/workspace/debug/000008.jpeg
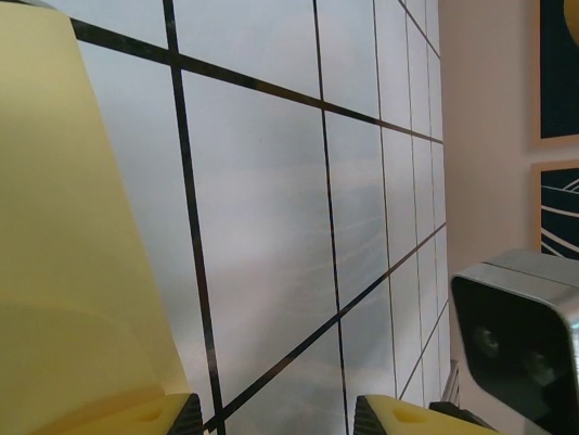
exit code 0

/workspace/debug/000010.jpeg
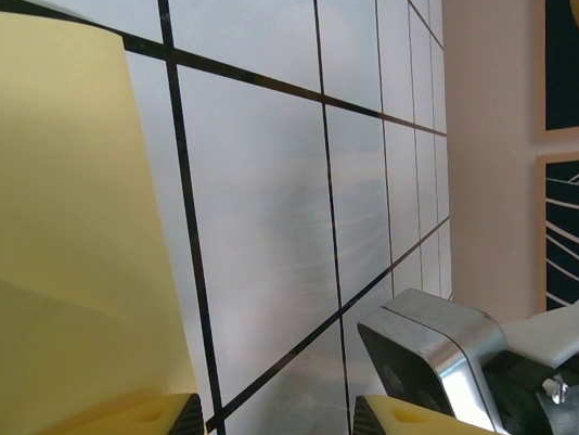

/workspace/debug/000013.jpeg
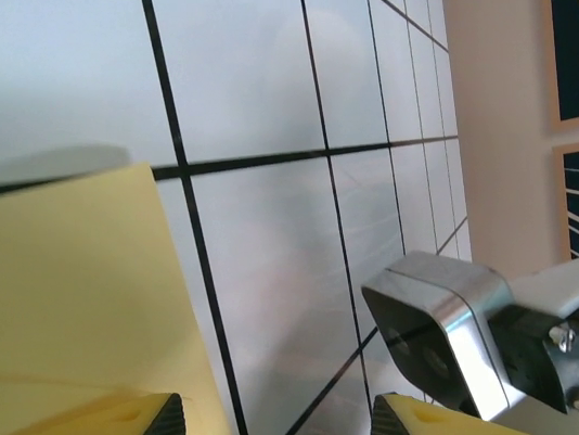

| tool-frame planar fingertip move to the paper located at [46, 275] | left by 46 mm, then up by 32 mm |
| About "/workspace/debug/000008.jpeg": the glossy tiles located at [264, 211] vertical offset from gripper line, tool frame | up by 20 mm |
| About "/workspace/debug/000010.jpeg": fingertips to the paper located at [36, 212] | 63 mm |
